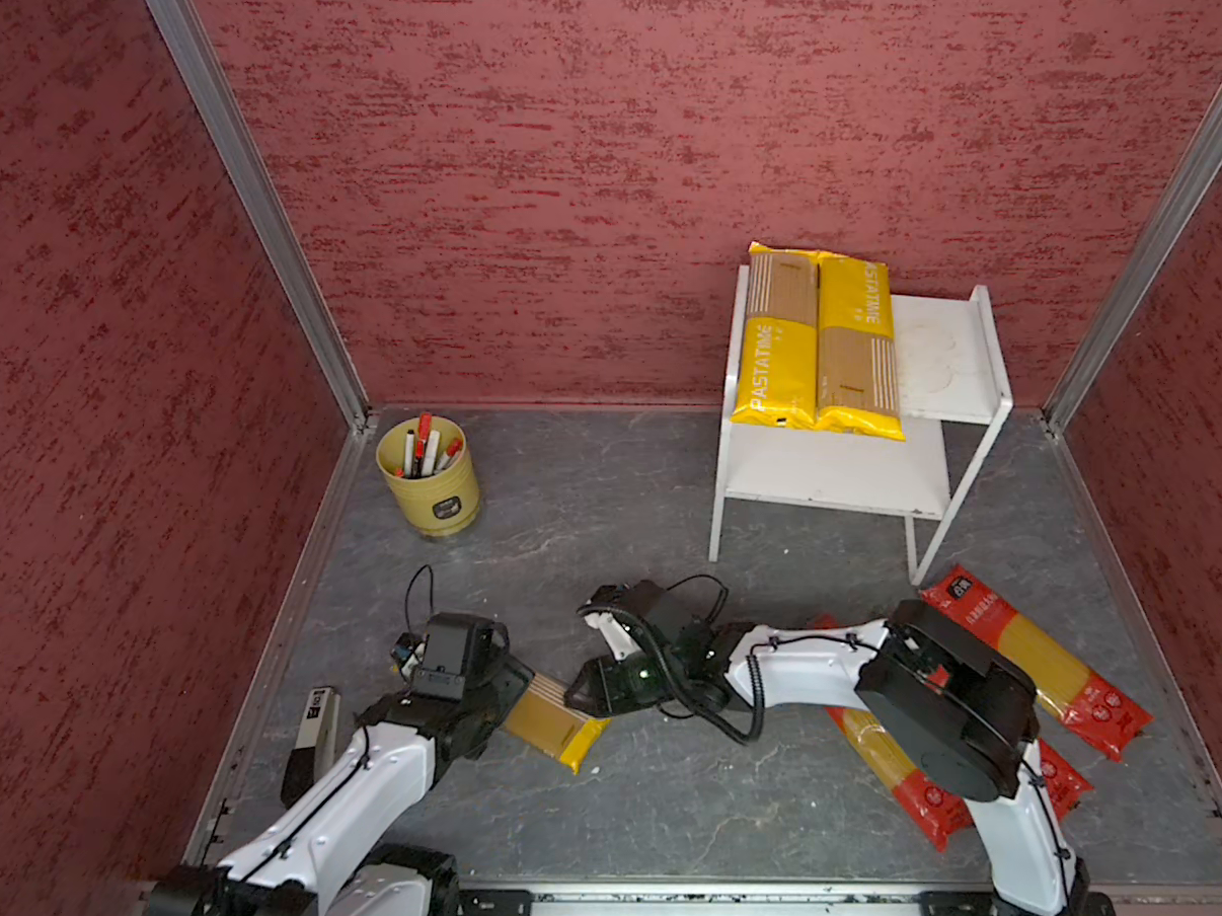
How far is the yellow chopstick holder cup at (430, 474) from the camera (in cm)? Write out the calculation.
True span ≈ 17.1 cm
Edge pixels: (411, 415), (448, 534)
Apparent span = √((448 − 411)² + (534 − 415)²) = 125 px
Focal length ≈ 730 px
Distance from the camera = focal length × true span / apparent span = 730 × 17.1 / 125 = 99.9 cm
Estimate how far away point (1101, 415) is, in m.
1.160
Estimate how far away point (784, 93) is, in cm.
85.8
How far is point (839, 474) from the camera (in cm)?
93.4
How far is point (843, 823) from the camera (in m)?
0.827
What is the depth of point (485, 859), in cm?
80.1
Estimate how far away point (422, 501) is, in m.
0.973
